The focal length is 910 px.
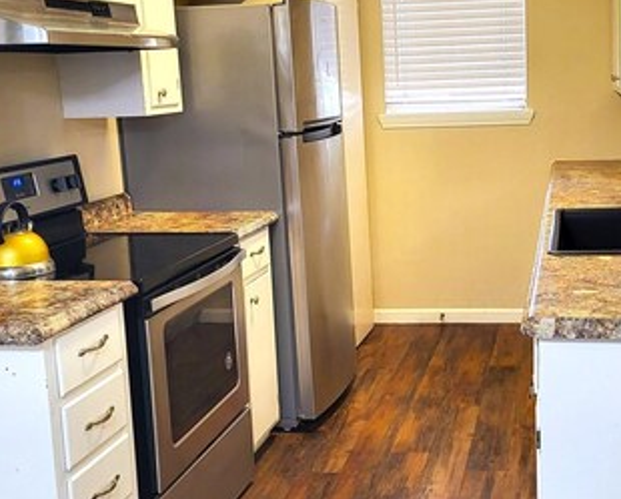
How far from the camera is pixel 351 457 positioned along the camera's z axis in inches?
134

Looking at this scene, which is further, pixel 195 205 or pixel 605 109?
pixel 605 109

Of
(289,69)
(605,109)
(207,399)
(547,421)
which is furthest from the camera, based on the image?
(605,109)

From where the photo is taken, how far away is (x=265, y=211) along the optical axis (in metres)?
3.55

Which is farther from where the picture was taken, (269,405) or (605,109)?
(605,109)

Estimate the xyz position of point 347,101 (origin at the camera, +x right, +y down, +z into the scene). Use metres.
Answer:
(0.19, -0.74, 4.54)

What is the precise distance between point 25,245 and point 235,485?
1085 millimetres

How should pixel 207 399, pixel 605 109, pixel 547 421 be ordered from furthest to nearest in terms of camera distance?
1. pixel 605 109
2. pixel 207 399
3. pixel 547 421

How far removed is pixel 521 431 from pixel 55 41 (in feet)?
7.25

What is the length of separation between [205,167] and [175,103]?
28 cm

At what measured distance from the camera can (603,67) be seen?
4.63 m

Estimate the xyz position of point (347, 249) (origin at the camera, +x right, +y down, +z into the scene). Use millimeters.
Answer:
(170, 0, 4100)

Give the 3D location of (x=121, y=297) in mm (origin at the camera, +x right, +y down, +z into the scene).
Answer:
(-468, 121, 2370)

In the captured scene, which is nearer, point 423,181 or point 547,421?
point 547,421

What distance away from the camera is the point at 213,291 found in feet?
9.61

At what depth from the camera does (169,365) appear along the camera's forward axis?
2.63m

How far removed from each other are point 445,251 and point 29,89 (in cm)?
265

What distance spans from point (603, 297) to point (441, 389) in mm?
2225

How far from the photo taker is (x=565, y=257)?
2.34 meters

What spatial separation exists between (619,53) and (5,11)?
8.20ft

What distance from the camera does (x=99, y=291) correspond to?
7.59 feet

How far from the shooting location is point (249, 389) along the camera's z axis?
10.9 ft

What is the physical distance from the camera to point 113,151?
360 centimetres
